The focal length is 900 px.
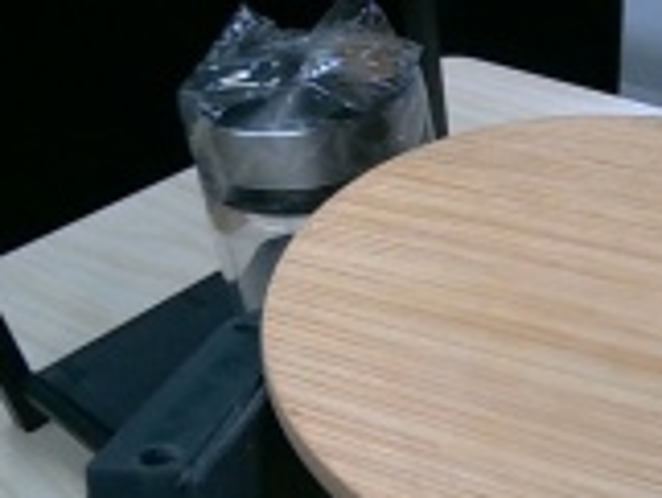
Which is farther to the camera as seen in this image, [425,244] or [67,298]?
[67,298]

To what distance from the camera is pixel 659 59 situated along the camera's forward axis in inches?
81.27

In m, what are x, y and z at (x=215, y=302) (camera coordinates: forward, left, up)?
(0.336, 0.039, -0.020)

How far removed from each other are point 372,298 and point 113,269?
0.330 meters

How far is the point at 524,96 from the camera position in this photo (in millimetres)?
478

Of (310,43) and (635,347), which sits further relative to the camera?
(310,43)

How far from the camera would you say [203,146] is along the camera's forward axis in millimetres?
208

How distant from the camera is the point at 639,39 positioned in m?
2.190

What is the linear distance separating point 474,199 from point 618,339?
22mm

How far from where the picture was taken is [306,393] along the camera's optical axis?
0.205 feet

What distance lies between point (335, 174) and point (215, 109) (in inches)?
1.18

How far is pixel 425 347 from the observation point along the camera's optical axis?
2.56 inches

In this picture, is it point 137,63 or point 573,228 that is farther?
point 137,63

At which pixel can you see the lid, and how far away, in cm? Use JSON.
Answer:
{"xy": [639, 360], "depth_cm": 6.1}

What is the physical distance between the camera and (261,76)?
0.212 m

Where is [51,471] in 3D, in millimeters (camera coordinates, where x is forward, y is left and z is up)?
(295, 83, -69)

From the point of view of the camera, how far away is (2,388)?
302 mm
